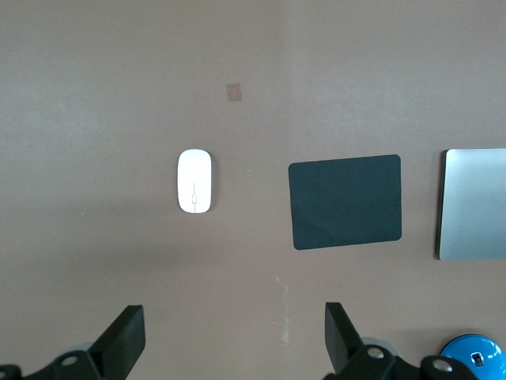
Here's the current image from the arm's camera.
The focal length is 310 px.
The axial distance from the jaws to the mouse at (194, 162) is 38.1 centimetres.
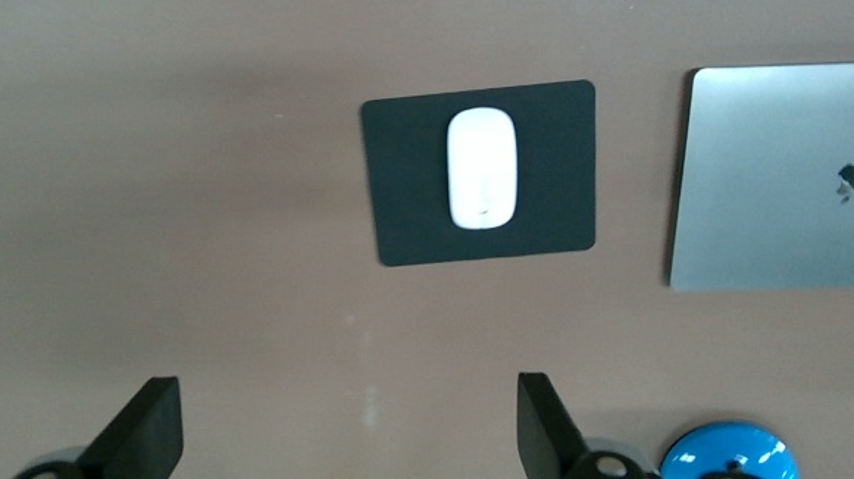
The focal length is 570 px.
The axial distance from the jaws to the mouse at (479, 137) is 34.3 centimetres.
